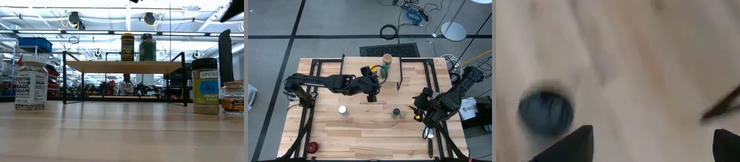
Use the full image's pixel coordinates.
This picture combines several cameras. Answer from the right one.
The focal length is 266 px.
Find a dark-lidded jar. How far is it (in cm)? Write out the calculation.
Position in the image: (545, 111)
Edge pixels: (519, 113), (573, 113)
Size in pixels = 573 - 519 = 54 px
Actual size: about 4.2 cm
Depth = focal length * actual size / size in pixels = 266 * 4.2 / 54 = 20.7 cm
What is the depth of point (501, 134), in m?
0.297
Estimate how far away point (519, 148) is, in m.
0.295
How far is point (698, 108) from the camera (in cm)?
36.5
